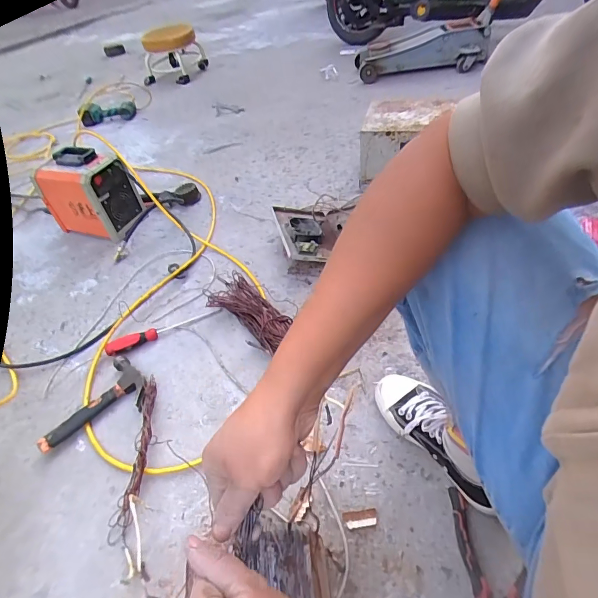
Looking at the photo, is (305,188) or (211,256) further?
(305,188)

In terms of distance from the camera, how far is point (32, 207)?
1.196 metres

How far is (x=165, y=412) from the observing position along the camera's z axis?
70.8cm

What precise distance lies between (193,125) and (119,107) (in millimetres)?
375

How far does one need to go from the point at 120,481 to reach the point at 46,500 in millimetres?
121

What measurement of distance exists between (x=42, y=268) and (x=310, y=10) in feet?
6.697

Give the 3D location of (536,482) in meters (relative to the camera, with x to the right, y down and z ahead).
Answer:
(0.203, 0.156, 0.333)

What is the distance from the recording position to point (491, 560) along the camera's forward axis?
1.664 ft

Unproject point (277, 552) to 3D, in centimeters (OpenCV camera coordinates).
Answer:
(-2.3, 26.7, 41.2)

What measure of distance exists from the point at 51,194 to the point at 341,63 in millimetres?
1558

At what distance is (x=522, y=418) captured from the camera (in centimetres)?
33.3

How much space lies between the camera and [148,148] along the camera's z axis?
145.9 centimetres

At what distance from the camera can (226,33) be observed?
221.2 centimetres

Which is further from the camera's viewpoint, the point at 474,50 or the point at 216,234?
the point at 474,50

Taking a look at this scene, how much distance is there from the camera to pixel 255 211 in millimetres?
1143

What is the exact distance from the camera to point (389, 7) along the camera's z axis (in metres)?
1.766

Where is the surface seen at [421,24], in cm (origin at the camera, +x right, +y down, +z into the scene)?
(54.1, -120.9, 172.0)

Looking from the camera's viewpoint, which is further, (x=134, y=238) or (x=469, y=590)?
(x=134, y=238)

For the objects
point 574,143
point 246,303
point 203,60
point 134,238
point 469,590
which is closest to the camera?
point 574,143

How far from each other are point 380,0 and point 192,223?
140.5cm

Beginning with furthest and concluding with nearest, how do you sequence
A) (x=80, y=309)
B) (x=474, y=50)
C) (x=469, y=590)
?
1. (x=474, y=50)
2. (x=80, y=309)
3. (x=469, y=590)

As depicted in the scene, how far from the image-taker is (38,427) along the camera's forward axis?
710 millimetres

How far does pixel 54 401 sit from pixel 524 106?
33.24 inches
